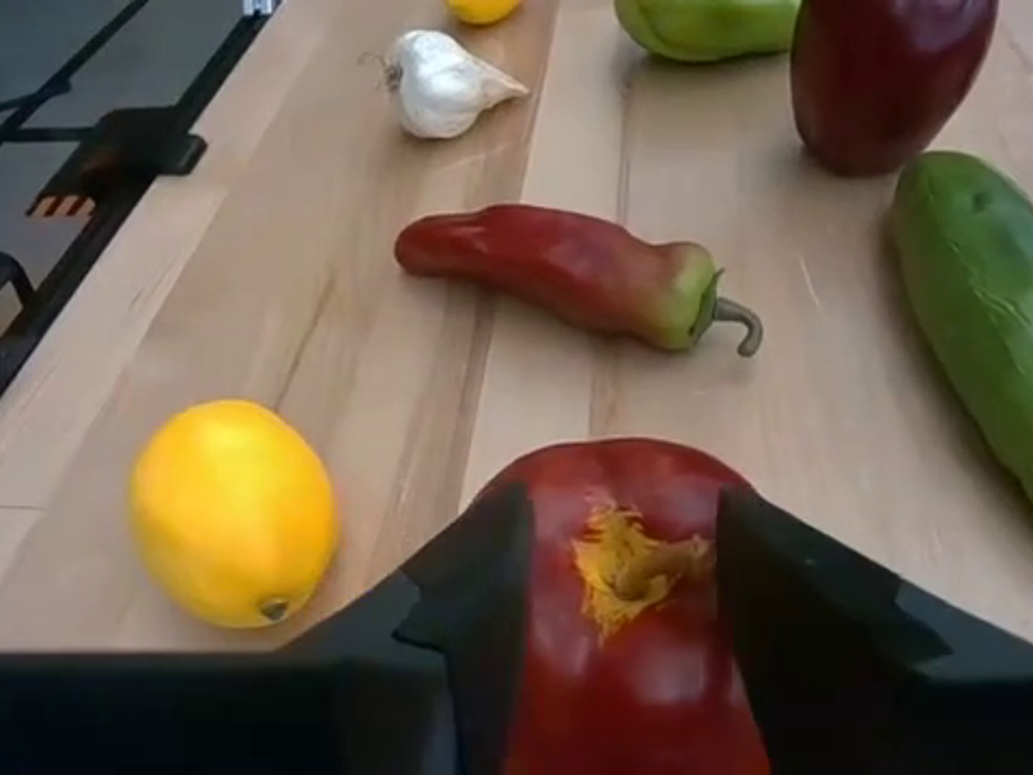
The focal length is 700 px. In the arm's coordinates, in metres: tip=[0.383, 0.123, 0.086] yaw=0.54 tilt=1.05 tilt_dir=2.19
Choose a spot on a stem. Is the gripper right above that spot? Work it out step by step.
Stem: pixel (638, 569)
Where the gripper would land: (640, 541)
Error right in the picture ≈ 0.000 m
Error up in the picture ≈ -0.004 m
Picture right, in the arm's axes = (cos(yaw), sin(yaw)) = (cos(0.54), sin(0.54)) = (0.858, 0.514)
Picture up, in the arm's axes = (-sin(yaw), cos(yaw)) = (-0.514, 0.858)
Move = error right × picture right + error up × picture up = 0.000 × (0.858, 0.514) + (-0.004) × (-0.514, 0.858) = (0.002, -0.003) m
New position = tip + move = (0.383, 0.123) + (0.002, -0.003) = (0.385, 0.120) m
Distance to move = √(0.002² + (-0.003)²) = 0.004 m
Lined up (within 0.02 m)? 0.004 < 0.02, so yes
